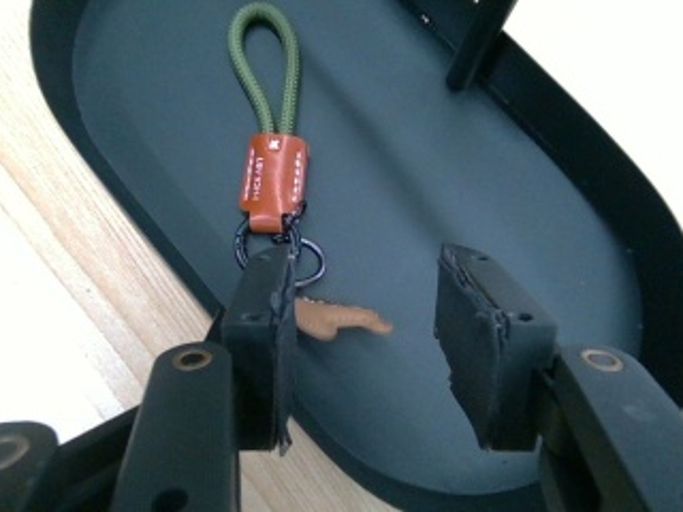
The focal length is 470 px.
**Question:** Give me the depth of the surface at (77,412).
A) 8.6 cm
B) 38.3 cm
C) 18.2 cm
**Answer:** C

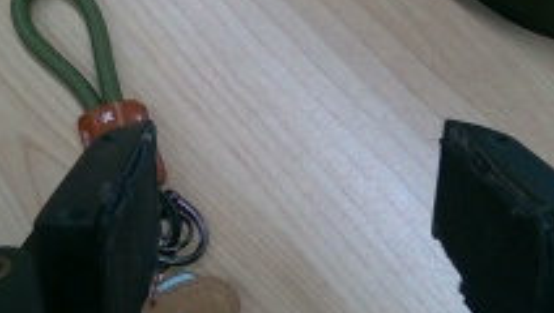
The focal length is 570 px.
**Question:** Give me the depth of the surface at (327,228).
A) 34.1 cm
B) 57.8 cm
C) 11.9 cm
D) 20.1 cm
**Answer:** D

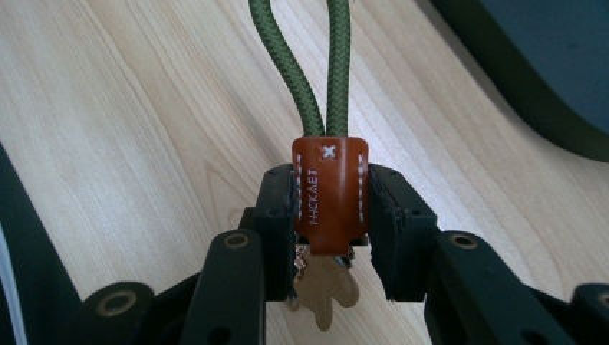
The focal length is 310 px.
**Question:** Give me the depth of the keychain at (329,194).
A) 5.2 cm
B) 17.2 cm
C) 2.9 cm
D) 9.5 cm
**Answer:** D

